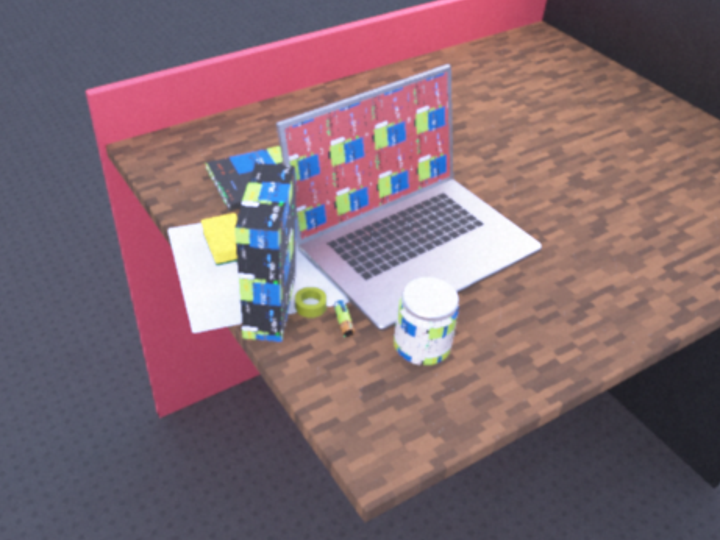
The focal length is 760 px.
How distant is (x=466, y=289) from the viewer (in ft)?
4.065

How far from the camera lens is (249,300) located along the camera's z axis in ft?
3.545

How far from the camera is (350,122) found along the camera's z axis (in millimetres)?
1254

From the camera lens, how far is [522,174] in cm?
149.4

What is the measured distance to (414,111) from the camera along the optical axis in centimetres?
132.8

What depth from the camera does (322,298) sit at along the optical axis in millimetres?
1182

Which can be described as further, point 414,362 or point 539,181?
point 539,181

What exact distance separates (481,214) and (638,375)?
102.1 cm

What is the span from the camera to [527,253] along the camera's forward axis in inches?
51.15

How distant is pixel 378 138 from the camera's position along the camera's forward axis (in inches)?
51.25

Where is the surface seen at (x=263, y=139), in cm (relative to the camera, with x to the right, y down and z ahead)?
(-19.6, -26.4, 154.1)

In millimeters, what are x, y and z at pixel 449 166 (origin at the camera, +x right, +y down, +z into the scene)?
(165, -192, 1428)

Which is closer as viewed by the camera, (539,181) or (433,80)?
(433,80)

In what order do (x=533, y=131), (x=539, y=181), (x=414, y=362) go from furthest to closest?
(x=533, y=131)
(x=539, y=181)
(x=414, y=362)

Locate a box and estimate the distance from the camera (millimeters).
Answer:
[266, 250], 1014 millimeters

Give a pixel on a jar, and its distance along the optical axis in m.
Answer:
(425, 320), 1.054 m

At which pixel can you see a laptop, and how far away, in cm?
(391, 197), 137.0 cm

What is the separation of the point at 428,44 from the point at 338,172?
698 millimetres

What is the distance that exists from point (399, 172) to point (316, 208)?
0.585 ft

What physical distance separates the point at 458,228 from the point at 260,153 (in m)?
0.421
